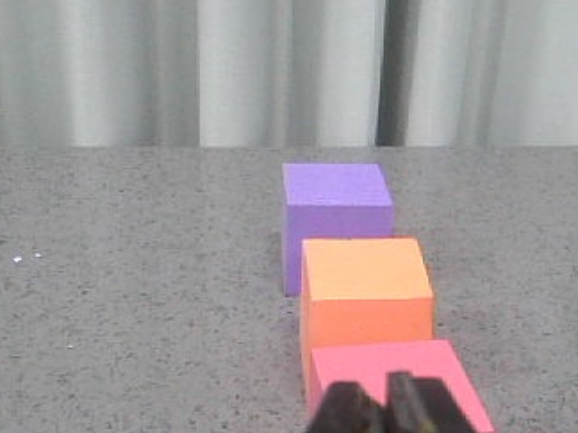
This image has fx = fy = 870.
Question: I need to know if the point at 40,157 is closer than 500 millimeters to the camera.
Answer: No.

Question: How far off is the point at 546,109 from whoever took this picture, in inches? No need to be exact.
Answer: Roughly 30 inches.

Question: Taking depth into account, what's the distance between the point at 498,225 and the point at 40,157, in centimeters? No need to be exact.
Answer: Roughly 35 centimeters.

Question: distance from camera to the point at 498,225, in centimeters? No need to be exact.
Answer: Roughly 60 centimeters.

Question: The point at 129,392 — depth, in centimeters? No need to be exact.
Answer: Roughly 43 centimeters.

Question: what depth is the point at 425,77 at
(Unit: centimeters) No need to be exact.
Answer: Roughly 72 centimeters.

